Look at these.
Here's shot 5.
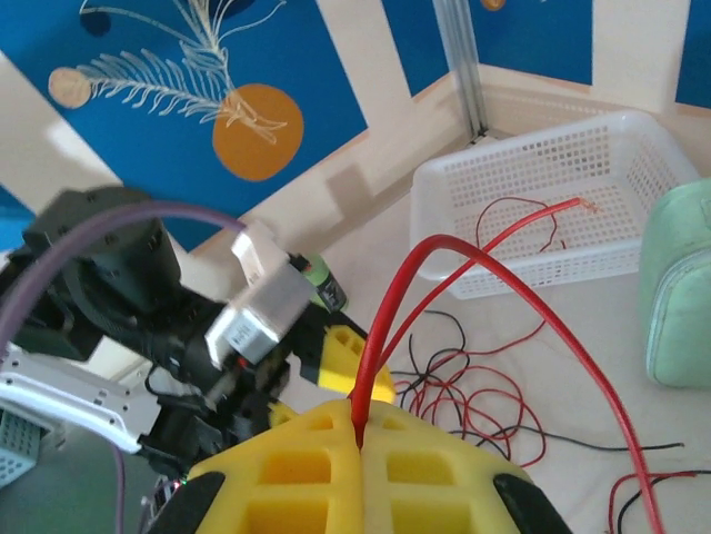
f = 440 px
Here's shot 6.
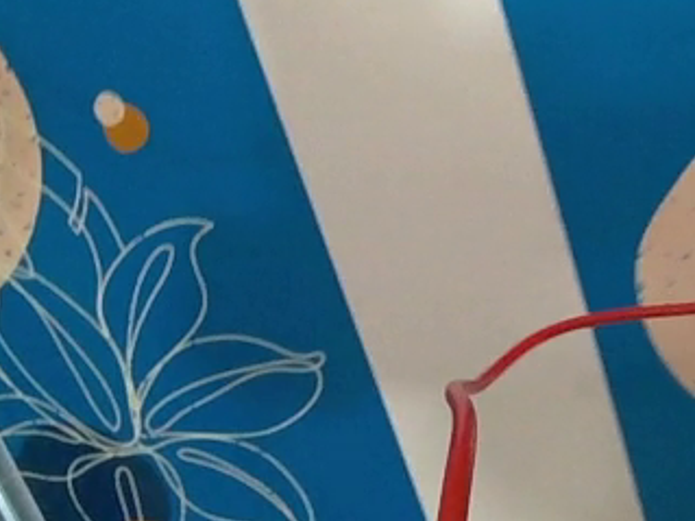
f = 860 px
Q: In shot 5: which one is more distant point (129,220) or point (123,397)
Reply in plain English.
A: That's point (123,397).
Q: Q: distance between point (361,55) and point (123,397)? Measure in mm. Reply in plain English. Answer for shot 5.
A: Estimated: 648 mm.
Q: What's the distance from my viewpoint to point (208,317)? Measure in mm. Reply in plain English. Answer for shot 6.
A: The camera is 494 mm from point (208,317).
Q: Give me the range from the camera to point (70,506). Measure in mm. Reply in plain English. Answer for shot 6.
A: Roughly 563 mm from the viewpoint.
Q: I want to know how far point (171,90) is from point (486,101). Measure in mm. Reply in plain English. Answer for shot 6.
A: approx 164 mm
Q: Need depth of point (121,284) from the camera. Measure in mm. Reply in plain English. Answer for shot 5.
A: 241 mm.
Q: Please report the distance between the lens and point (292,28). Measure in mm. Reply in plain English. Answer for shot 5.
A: About 686 mm from the camera.
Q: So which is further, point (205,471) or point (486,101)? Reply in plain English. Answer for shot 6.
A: Point (205,471) is more distant.
